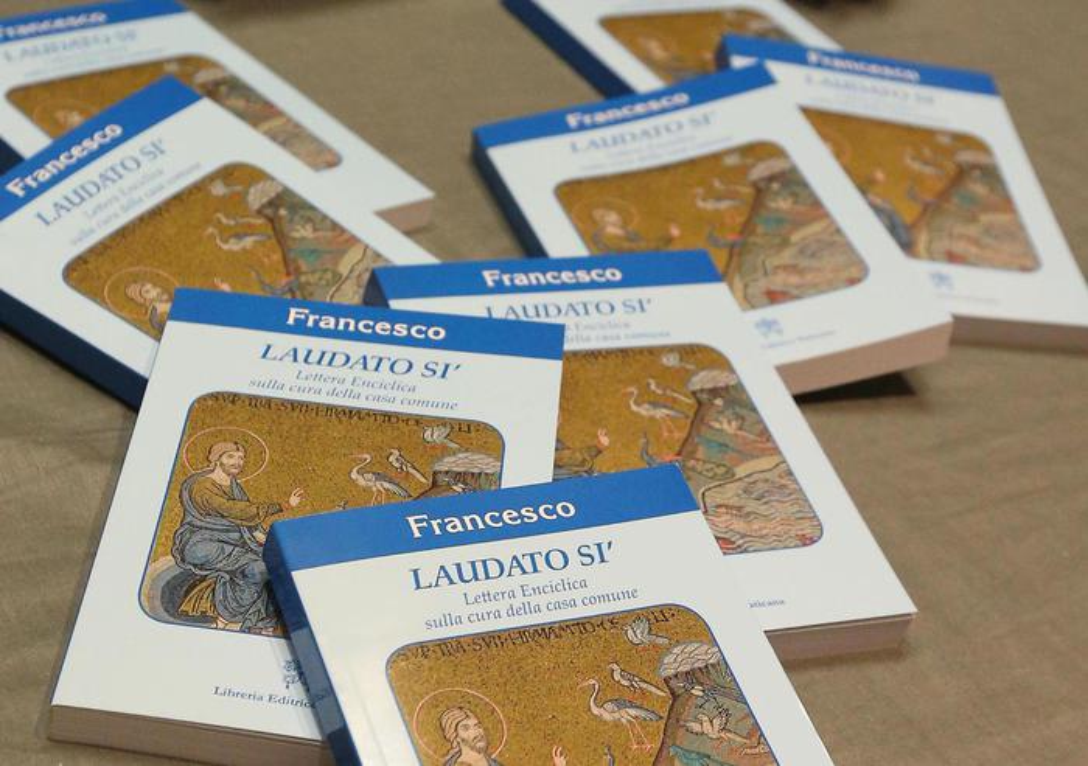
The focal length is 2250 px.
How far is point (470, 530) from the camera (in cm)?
64.9
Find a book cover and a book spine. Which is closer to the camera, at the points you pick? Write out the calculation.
Book cover: at (690, 420), depth ≈ 75.1 cm
Book spine: at (507, 201), depth ≈ 86.3 cm
Compare the depths: 75.1 < 86.3
Closer to the camera: book cover
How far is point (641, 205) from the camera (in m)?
0.856
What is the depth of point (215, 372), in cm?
70.3
